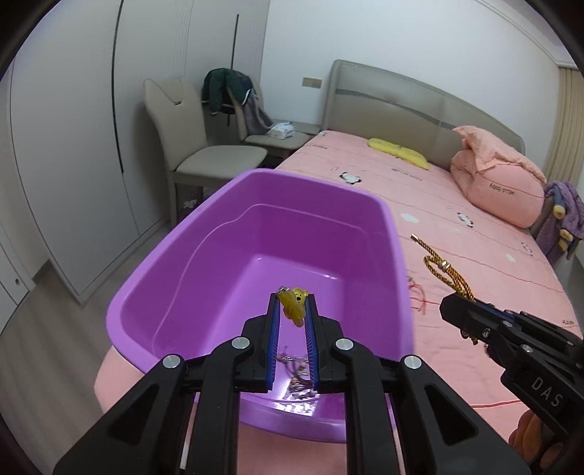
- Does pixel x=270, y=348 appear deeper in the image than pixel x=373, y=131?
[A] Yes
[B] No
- [B] No
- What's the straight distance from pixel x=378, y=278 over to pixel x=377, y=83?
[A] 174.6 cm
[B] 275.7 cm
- [A] 174.6 cm
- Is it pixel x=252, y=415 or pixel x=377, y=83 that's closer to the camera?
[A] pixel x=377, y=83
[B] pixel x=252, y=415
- [B] pixel x=252, y=415
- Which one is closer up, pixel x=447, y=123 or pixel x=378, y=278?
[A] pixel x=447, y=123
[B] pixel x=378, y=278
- [B] pixel x=378, y=278
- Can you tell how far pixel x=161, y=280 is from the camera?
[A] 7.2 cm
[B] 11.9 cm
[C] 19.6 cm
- [C] 19.6 cm
